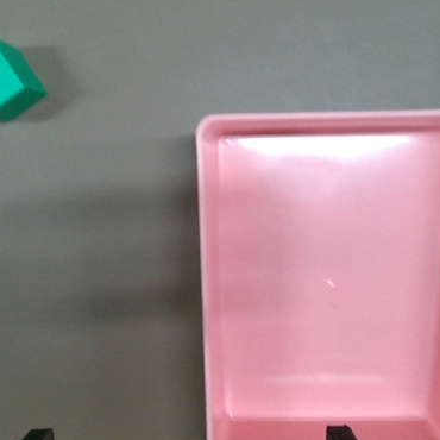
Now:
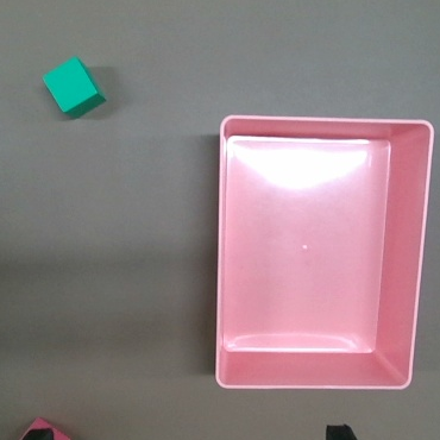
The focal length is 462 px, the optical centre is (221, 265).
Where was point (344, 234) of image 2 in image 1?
[384, 265]
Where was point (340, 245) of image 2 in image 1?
[379, 279]
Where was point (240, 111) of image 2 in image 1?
[233, 102]
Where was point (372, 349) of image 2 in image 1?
[425, 413]
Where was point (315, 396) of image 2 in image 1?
out of view
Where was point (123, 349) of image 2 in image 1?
[97, 414]
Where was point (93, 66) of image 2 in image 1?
[24, 45]
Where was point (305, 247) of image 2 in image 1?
[329, 284]
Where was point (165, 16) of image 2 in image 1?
out of view
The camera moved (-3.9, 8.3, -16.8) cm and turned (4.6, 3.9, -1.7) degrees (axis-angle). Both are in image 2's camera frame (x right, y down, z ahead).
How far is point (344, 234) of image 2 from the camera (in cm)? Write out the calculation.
In image 1: (384, 265)
Lens distortion: small
With the camera's turn undone = (384, 265) rotated by (-4.6, -3.9, 1.7) degrees = (349, 306)
Parallax in y = 306 − 234 = 72 px
Pixels from centre = 306 − 265 = 41 px
Depth = (focal length × move down − pixels from centre × move ahead) ÷ parallax = (462 × 8.3 − 41 × (-16.8)) ÷ 72 = (3834.6 − (-688.8)) ÷ 72 = 4523.4 ÷ 72 = 62.8 cm
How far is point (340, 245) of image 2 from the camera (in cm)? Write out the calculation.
In image 1: (379, 279)
Lens distortion: small
With the camera's turn undone = (379, 279) rotated by (-4.6, -3.9, 1.7) degrees = (344, 320)
Parallax in y = 320 − 245 = 75 px
Pixels from centre = 320 − 265 = 55 px
Depth = (focal length × move down − pixels from centre × move ahead) ÷ parallax = (462 × 8.3 − 55 × (-16.8)) ÷ 75 = (3834.6 − (-924)) ÷ 75 = 4758.6 ÷ 75 = 63.4 cm
